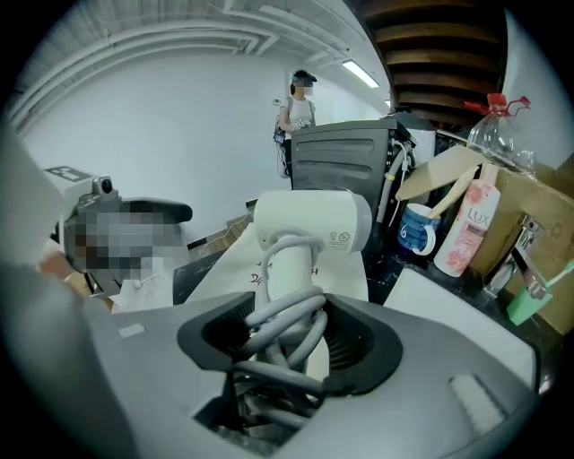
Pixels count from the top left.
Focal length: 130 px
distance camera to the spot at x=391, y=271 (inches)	7.9
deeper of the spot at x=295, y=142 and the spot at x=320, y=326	spot at x=295, y=142
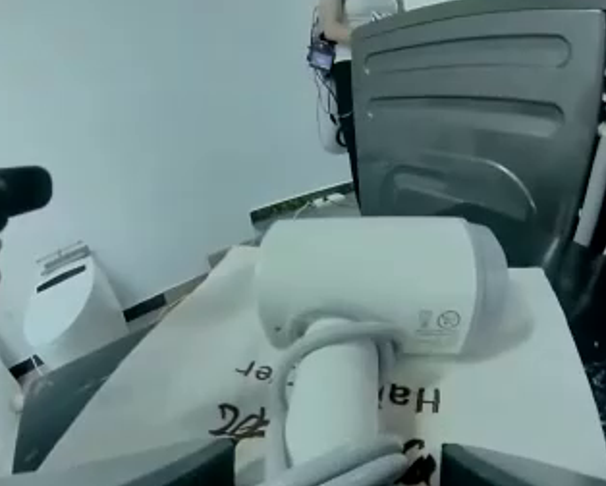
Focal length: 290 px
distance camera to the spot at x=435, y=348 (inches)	4.7
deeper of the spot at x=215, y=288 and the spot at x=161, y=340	spot at x=215, y=288
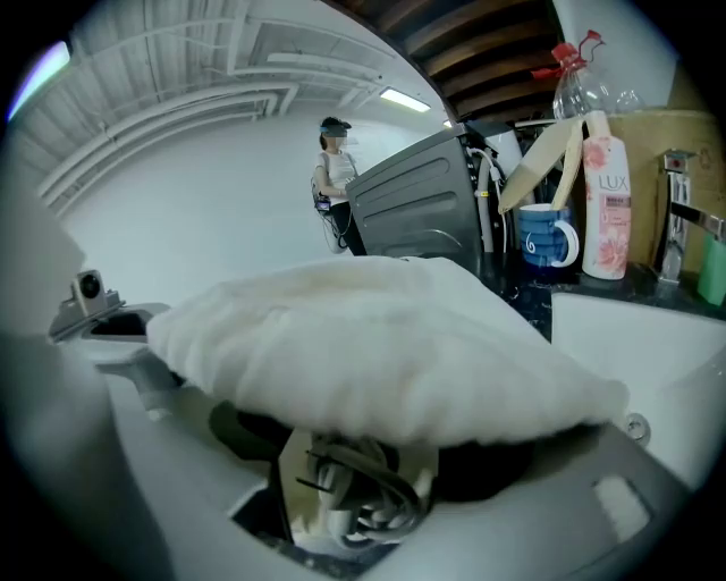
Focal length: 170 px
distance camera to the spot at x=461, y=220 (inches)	16.4
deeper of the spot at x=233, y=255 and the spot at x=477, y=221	spot at x=233, y=255
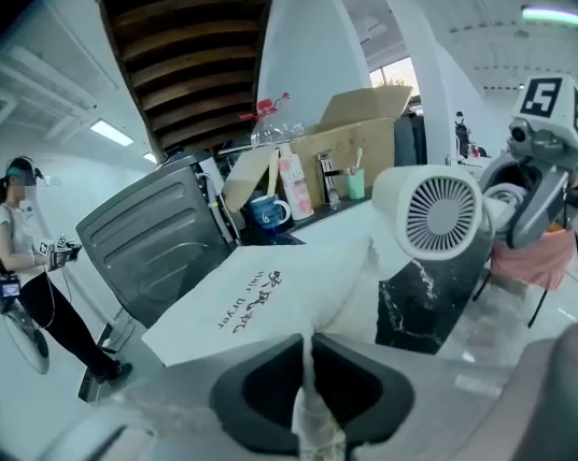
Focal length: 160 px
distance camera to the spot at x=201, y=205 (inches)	20.9
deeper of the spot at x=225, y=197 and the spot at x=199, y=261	spot at x=225, y=197
